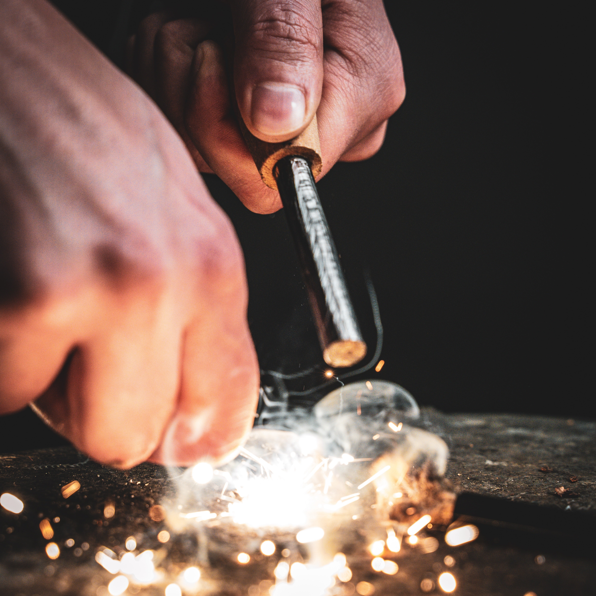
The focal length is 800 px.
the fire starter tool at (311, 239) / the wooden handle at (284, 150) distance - 1.6 in
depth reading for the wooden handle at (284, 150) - 8.5 in
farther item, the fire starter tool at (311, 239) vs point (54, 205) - The fire starter tool at (311, 239)
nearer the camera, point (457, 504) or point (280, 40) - Point (457, 504)
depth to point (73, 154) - 6.2 in
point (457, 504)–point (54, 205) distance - 4.4 in
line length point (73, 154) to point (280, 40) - 3.4 in
